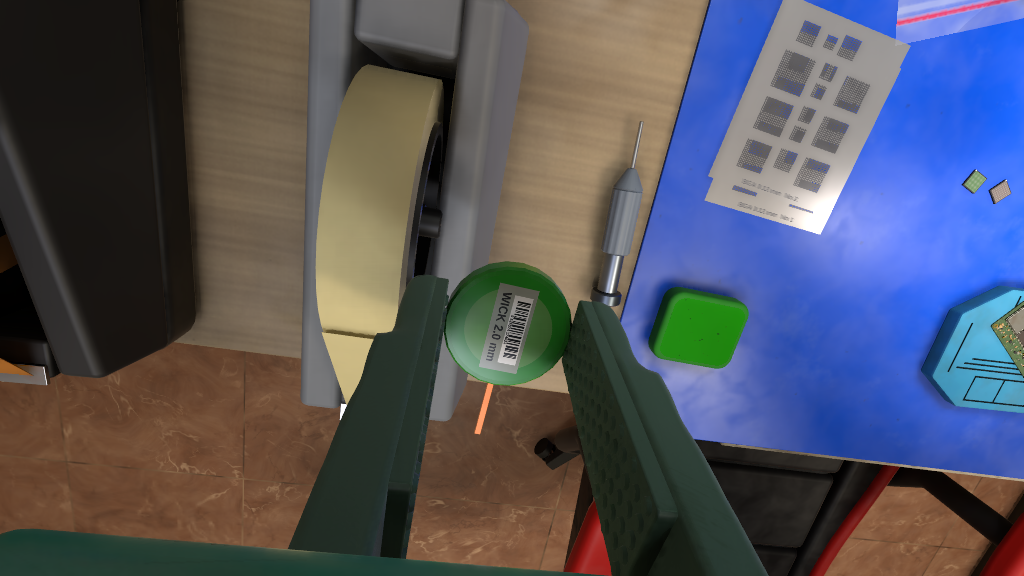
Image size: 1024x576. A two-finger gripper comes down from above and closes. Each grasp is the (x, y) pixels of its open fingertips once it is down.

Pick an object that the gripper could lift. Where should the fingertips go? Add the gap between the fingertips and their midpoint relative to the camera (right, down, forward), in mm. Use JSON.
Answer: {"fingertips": [[638, 313], [745, 334]], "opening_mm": 76, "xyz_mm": [120, 24, 305]}

